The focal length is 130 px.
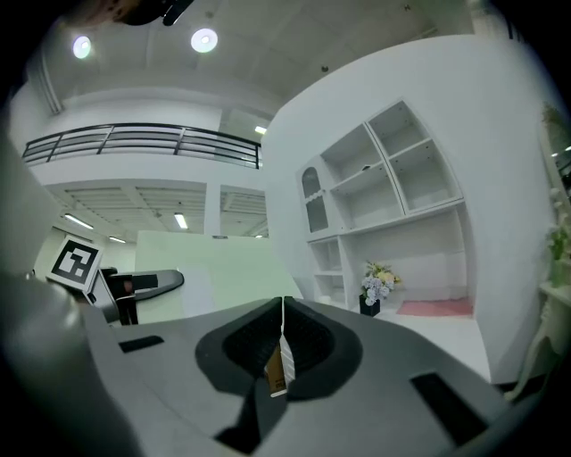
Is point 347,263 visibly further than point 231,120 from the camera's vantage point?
No

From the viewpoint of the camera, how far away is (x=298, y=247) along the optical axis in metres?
1.492

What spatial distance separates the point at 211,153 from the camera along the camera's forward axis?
205.1cm

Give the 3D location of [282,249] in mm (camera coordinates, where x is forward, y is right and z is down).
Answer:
(1769, -39, 262)

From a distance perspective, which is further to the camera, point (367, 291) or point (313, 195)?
point (313, 195)

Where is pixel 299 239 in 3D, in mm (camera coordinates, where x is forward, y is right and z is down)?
(1489, 156, 111)

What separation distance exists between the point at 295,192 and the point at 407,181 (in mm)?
1127

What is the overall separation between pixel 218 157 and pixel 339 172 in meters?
2.169

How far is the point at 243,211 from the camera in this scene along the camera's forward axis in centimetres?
343.1

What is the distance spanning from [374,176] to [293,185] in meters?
1.021

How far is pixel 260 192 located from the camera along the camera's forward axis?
2278 millimetres

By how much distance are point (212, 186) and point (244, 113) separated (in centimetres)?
259.6

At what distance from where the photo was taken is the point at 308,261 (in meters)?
1.354

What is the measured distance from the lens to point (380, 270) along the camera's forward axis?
67.4 cm

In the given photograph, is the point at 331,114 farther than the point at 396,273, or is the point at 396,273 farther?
the point at 331,114

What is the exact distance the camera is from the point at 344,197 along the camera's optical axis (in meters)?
0.986

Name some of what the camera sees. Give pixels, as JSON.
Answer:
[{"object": "board", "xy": [215, 271]}]

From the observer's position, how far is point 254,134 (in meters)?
3.092
